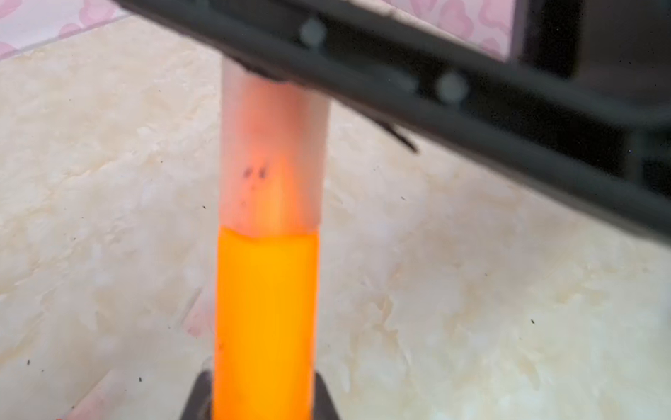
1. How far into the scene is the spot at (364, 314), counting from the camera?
~39.1 cm
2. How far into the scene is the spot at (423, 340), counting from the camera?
~38.9 cm
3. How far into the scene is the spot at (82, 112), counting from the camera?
~47.0 cm
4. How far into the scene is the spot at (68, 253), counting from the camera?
~36.8 cm
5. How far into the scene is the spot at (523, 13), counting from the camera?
~7.1 cm
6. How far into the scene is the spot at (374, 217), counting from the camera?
~45.6 cm
